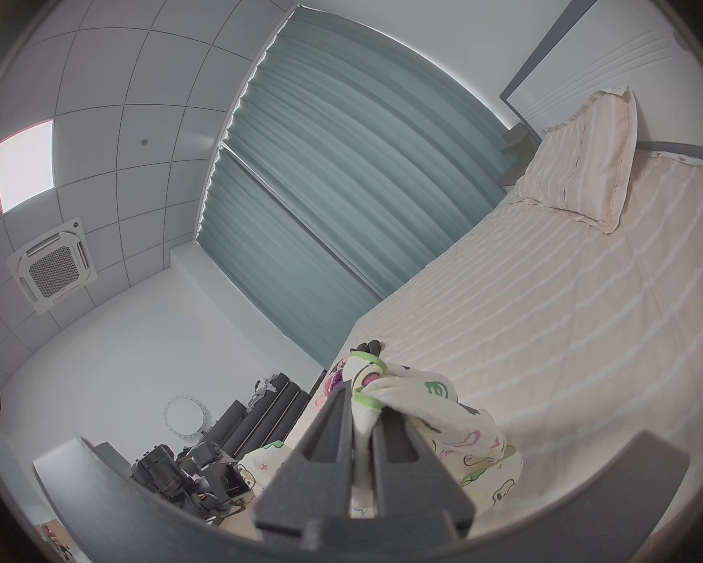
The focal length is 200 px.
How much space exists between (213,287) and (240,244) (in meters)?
0.770

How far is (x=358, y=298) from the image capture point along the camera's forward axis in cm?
206.9

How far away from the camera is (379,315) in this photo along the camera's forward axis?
1414 millimetres

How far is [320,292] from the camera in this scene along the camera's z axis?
221.7 centimetres

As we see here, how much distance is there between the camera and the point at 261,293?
2.583 m

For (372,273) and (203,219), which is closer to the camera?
(372,273)

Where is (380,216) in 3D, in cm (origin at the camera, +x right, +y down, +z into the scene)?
(23.7, -53.1, 162.2)

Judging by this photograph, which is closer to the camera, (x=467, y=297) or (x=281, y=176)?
(x=467, y=297)

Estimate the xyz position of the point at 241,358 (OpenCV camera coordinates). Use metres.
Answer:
(-1.525, 1.062, 2.519)

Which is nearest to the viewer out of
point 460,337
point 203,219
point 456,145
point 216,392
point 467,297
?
point 460,337

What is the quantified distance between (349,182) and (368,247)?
577 mm

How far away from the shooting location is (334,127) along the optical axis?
1402 millimetres

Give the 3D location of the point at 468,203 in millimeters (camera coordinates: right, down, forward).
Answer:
(873, -580, 1328)

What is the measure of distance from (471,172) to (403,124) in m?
0.615

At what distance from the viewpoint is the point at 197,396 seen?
189.3 centimetres

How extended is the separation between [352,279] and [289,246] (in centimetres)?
75.3

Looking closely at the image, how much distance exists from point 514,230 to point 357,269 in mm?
1356

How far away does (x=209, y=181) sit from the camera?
2104 mm

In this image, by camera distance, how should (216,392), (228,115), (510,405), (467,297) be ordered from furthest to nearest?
(216,392) > (228,115) > (467,297) > (510,405)

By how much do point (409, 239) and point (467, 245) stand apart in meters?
0.640

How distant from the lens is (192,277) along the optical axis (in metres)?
2.367

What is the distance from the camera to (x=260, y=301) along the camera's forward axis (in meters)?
2.658
